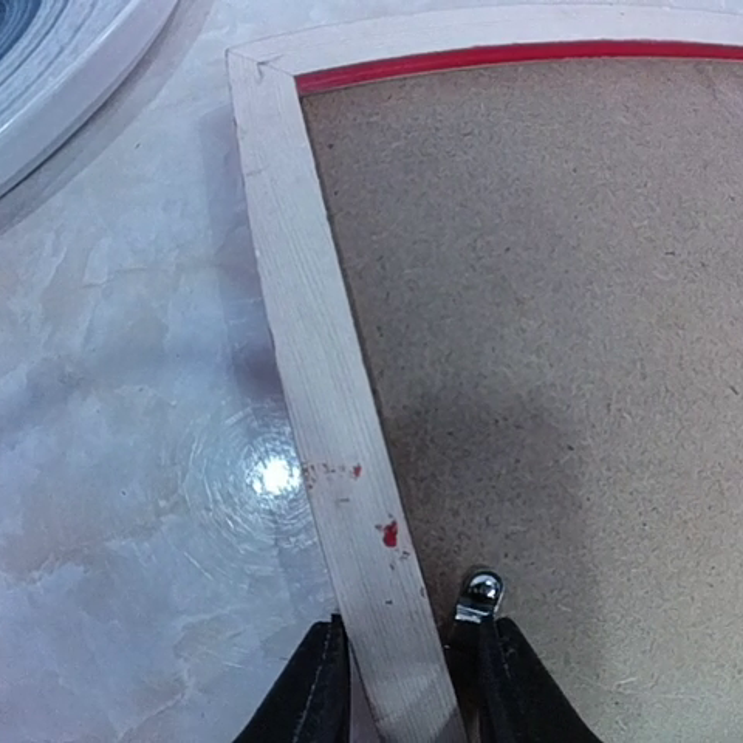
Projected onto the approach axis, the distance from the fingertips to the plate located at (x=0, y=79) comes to 8 centimetres.
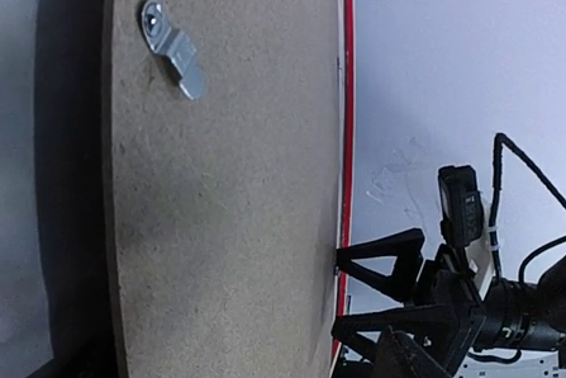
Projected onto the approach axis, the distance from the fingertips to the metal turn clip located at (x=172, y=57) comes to 4 centimetres.
